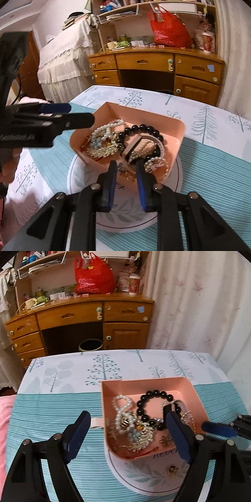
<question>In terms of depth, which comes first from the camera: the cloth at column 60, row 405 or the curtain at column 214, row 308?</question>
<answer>The cloth</answer>
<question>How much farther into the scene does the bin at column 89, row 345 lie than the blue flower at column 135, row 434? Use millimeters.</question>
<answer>Around 959 millimetres</answer>
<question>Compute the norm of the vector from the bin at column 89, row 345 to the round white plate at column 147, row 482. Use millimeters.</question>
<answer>Around 1165 millimetres</answer>
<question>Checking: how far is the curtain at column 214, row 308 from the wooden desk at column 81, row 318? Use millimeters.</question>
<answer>Around 773 millimetres</answer>
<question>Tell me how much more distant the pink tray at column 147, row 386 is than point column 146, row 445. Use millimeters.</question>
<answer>Around 67 millimetres</answer>
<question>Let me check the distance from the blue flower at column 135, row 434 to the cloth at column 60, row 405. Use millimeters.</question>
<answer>Around 156 millimetres</answer>
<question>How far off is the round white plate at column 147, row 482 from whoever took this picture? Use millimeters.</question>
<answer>Around 128 millimetres</answer>
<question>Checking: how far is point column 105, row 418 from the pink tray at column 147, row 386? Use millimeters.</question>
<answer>Around 102 millimetres</answer>
